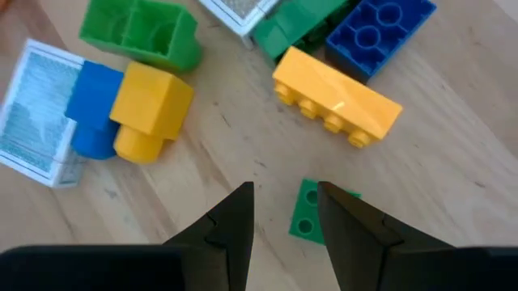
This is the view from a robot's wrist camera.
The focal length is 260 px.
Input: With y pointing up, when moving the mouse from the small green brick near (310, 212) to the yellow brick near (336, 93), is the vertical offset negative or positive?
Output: positive
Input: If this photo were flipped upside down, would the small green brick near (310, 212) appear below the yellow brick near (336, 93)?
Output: no
